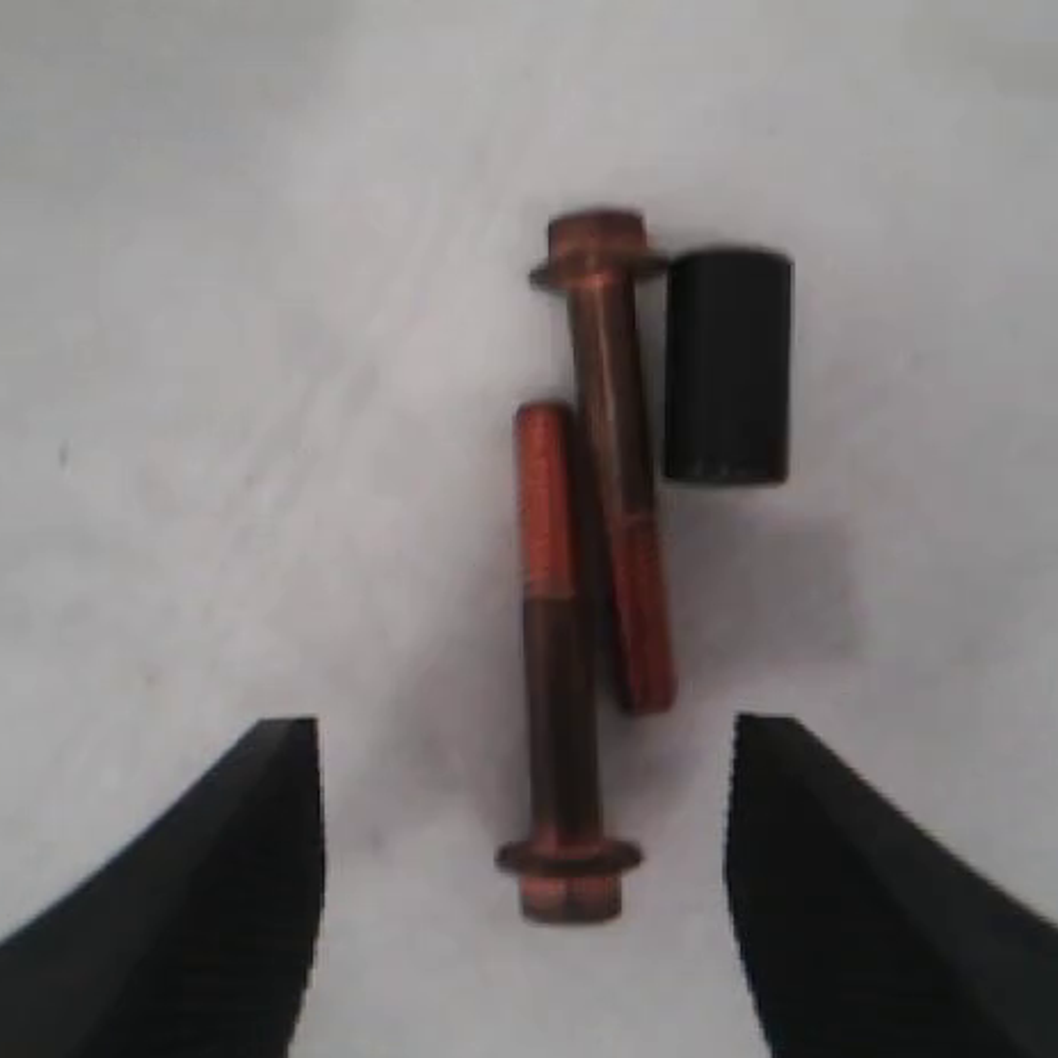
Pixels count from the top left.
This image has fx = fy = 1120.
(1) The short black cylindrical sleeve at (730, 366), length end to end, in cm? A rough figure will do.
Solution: Somewhere around 3 cm.
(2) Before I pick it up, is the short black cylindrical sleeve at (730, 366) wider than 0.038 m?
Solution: No.
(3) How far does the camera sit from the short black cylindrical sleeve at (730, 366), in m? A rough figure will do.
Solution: About 0.16 m.
